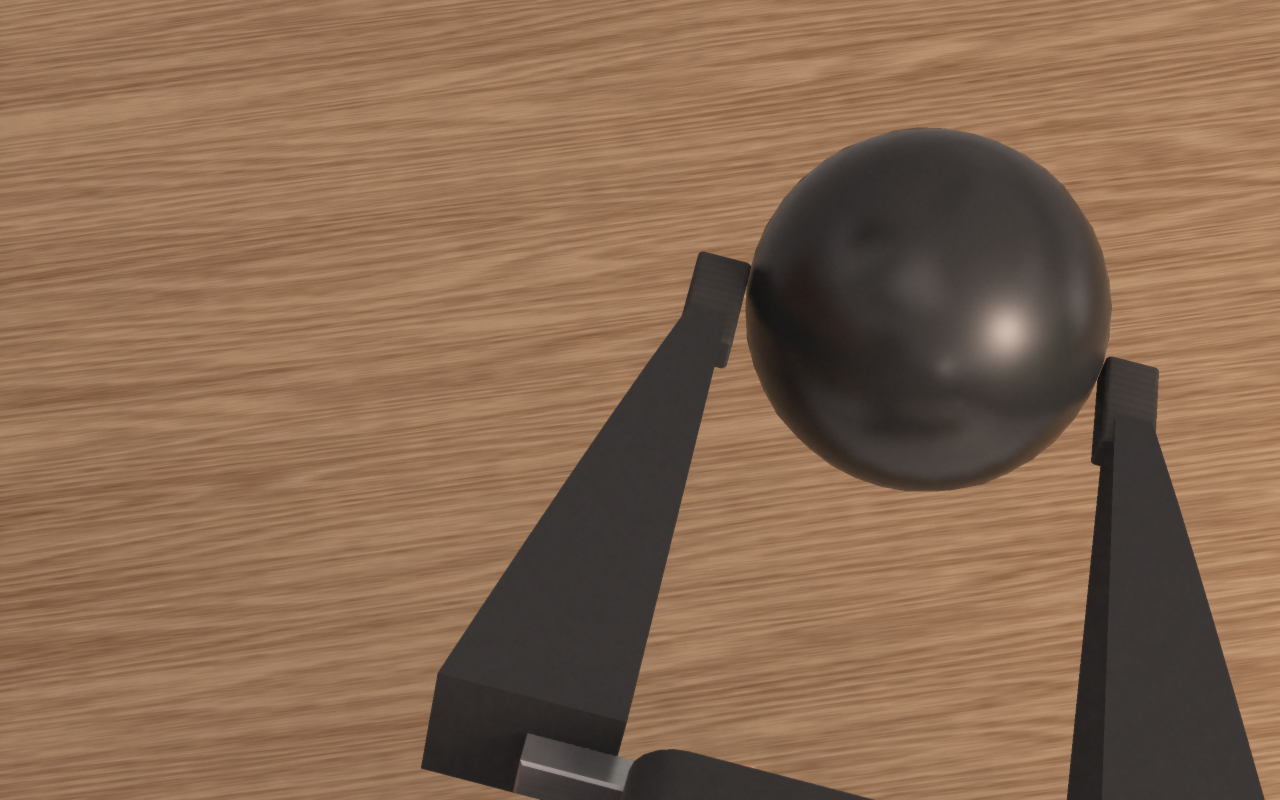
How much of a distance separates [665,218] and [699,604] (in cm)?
47.8

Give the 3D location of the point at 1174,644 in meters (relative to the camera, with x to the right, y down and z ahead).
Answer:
(0.085, 0.039, 0.386)

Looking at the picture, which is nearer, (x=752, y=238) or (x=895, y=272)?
(x=895, y=272)

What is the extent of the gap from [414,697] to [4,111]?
0.920m

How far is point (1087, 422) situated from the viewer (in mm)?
2133

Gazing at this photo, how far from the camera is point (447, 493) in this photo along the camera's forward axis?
2132 millimetres

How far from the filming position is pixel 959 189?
0.418 m

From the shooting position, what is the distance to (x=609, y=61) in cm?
252.5

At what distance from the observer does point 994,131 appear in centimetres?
240.5

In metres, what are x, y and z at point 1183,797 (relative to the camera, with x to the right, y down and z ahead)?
(0.081, 0.059, 0.361)

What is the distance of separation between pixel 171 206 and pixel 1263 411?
42.41 inches

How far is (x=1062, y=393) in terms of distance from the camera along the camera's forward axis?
42.5 centimetres

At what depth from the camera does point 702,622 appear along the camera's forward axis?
201.3cm

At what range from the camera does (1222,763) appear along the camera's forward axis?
1.206ft

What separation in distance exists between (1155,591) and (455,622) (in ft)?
5.456

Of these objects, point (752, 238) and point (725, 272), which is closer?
point (725, 272)

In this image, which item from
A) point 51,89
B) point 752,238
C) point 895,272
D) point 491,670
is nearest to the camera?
point 491,670
